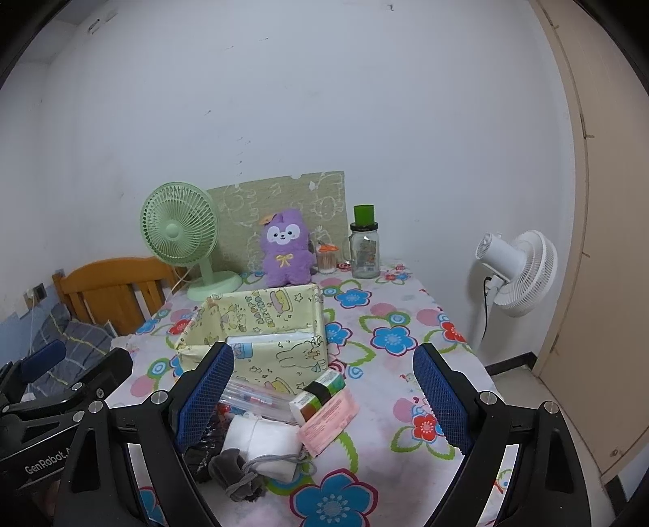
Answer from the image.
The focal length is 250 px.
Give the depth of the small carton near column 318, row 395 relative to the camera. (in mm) 258
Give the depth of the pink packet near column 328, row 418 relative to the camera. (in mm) 249
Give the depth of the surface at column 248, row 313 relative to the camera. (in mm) 424
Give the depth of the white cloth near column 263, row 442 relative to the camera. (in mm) 224
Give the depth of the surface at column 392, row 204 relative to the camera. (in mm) 714
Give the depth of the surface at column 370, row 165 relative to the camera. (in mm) 670
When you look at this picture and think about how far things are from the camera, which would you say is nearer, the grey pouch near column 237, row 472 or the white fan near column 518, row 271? grey pouch
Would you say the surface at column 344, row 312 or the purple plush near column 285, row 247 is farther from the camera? purple plush near column 285, row 247
